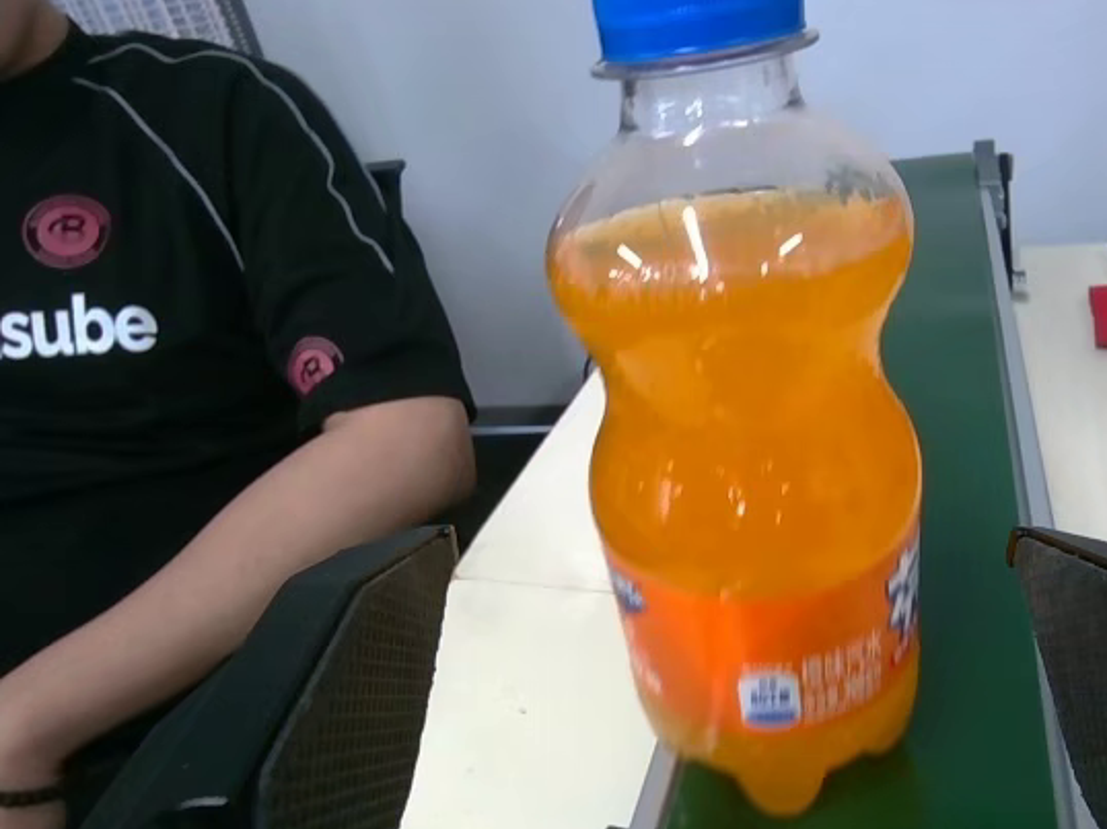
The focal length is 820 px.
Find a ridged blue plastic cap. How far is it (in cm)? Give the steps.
Location: (647, 23)
Edges: (599, 25), (803, 25)
Span in pixels = 803 − 599 = 204 px
Physical span ≈ 3.2 cm
Depth = focal length × physical span / span in pixels = 820 × 3.2 / 204 = 12.9 cm
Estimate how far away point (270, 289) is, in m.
0.56
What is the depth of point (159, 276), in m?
0.55
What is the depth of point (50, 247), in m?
0.54
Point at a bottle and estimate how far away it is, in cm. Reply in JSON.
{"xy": [729, 254], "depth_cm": 13.0}
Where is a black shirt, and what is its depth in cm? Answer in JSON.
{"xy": [212, 284], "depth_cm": 56.4}
